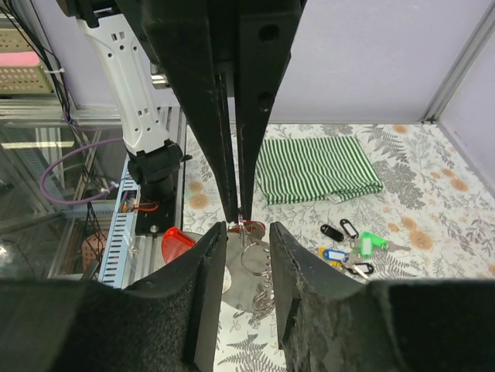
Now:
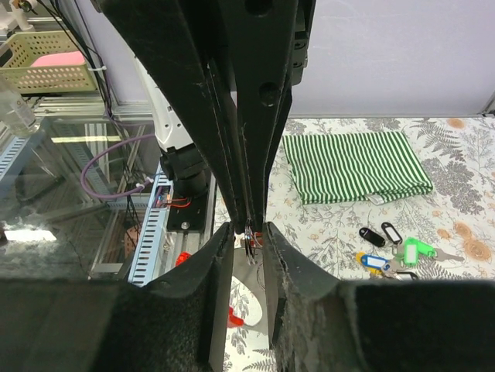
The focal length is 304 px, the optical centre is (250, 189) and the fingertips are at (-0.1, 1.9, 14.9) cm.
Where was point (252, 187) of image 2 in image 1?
[245, 181]
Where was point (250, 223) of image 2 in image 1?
[241, 211]
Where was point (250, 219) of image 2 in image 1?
[241, 208]
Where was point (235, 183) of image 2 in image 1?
[229, 176]
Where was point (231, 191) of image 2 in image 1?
[227, 183]
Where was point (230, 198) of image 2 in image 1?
[226, 190]
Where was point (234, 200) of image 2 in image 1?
[228, 191]
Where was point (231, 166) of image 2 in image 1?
[228, 161]
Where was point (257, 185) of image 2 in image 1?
[248, 179]
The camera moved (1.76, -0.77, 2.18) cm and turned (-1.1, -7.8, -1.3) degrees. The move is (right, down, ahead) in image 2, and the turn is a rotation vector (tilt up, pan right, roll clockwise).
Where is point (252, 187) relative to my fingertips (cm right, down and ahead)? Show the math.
In image 1: (245, 181)
Lens distortion: small
Corrected for the turn = (245, 181) rotated by (1.1, 7.8, 1.3) degrees = (287, 175)
Shift in x = 287 - 252 = 35 px
Pixels from centre = 287 - 250 = 37 px
Depth = (focal length * move right - pixels from centre * move ahead) / shift = (304 * 1.76 - 37 * 2.18) / 35 = (535.04 - 80.66) / 35 = 454.38 / 35 = 13.0 cm
Right of the camera = (x - centre x) * depth / focal length = (252 - 250) * 13.0 / 304 = 0.1 cm
Down from the camera = (y - centre y) * depth / focal length = (187 - 189) * 13.0 / 304 = -0.1 cm
From the fingertips = (right, down, depth) - fingertips = (0.1, -0.1, 13.0) - (-0.1, 1.9, 14.9) = (0.2, -2.0, -1.9) cm
If I closed now, would that point be between the fingertips? no
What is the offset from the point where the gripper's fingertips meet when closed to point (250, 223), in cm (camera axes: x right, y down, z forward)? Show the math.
In image 1: (241, 211)
Lens distortion: small
Corrected for the turn = (241, 211) rotated by (1.1, 7.8, 1.3) degrees = (282, 205)
Shift in x = 282 - 250 = 32 px
Pixels from centre = 282 - 250 = 32 px
Depth = (focal length * move right - pixels from centre * move ahead) / shift = (304 * 1.76 - 32 * 2.18) / 32 = (535.04 - 69.76) / 32 = 465.28 / 32 = 14.5 cm
Right of the camera = (x - centre x) * depth / focal length = (250 - 250) * 14.5 / 304 = 0.0 cm
Down from the camera = (y - centre y) * depth / focal length = (223 - 189) * 14.5 / 304 = 1.6 cm
From the fingertips = (right, down, depth) - fingertips = (0.0, 1.6, 14.5) - (-0.1, 1.9, 14.9) = (0.1, -0.3, -0.4) cm
If I closed now, would that point be between the fingertips? yes
